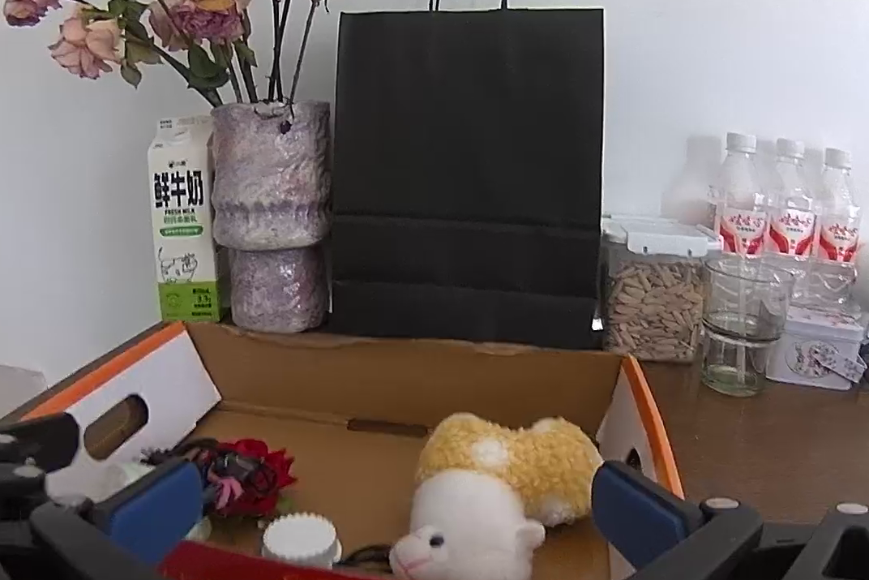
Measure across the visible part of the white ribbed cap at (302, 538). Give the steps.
True span ~ 4.0 cm
Opposite edges: (262, 534), (341, 543)
Span in the image = sqrt((341 - 262)**2 + (543 - 534)**2) = 80 px
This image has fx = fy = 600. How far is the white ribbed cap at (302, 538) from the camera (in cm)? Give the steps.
Distance from the camera = focal length * true span / span in the image = 600 * 4.0 / 80 = 30.0 cm
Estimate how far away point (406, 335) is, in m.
0.590
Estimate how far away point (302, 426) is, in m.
0.435
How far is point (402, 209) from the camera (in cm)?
56.1
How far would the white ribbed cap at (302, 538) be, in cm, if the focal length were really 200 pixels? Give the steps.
Distance from the camera = focal length * true span / span in the image = 200 * 4.0 / 80 = 10.0 cm
